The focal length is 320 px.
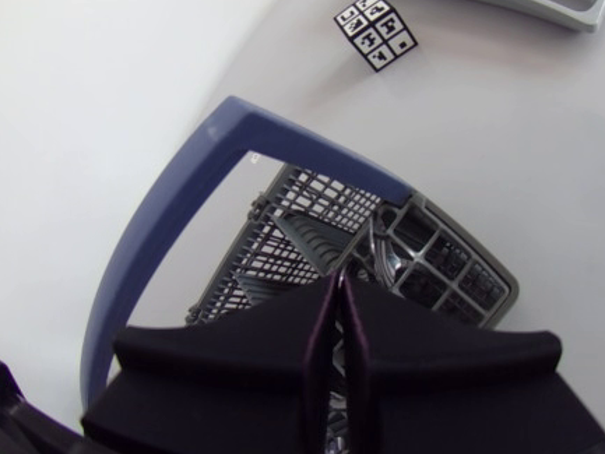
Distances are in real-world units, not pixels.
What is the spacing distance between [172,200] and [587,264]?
0.802ft

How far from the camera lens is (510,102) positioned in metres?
0.213

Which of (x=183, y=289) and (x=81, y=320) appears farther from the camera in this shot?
(x=81, y=320)

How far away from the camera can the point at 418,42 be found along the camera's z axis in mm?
291

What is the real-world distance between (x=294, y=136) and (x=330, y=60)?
354 mm

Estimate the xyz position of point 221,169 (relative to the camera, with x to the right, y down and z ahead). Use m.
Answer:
(-0.022, -0.015, 0.081)

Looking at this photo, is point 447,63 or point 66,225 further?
point 66,225

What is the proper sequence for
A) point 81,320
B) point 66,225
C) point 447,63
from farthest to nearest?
point 81,320 → point 66,225 → point 447,63

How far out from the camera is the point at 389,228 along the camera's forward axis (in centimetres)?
13.5

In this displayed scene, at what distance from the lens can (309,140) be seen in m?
0.090

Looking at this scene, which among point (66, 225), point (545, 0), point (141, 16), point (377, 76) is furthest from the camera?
point (66, 225)

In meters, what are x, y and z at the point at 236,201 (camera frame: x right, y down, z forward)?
(-0.091, -0.034, 0.429)

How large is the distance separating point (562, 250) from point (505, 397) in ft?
0.659

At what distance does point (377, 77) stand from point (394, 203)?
0.246m

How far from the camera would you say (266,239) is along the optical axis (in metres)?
0.217

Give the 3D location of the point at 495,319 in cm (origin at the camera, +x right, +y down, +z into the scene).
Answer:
(7.1, 3.6, 9.9)

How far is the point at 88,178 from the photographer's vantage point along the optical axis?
53.9 centimetres

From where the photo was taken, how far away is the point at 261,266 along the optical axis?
230 millimetres

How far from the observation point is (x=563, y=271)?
165 millimetres

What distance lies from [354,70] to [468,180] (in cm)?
20.6

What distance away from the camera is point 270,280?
0.783ft

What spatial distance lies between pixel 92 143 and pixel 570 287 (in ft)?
2.386
